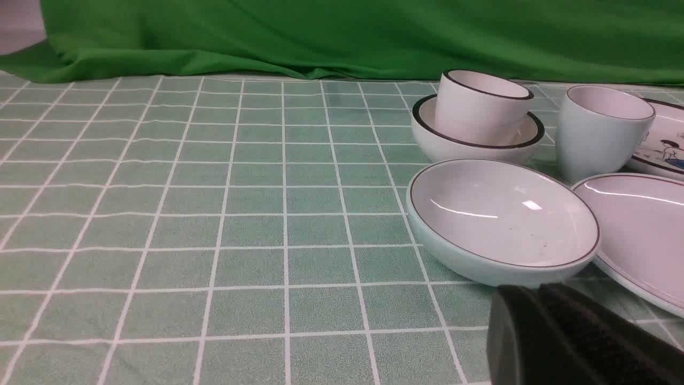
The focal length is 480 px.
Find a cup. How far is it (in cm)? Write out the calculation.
Position in the image: (601, 146)
Endpoints: (598, 173), (611, 88)
Size in pixels = sqrt((611 - 598)**2 + (173 - 88)**2) = 86 px
Real size ~ 7.9 cm
Distance from the camera = focal length * real size / size in pixels = 480 * 7.9 / 86 = 44.1 cm
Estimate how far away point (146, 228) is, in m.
0.34
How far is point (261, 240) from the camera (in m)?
0.34
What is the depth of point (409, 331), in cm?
28.7
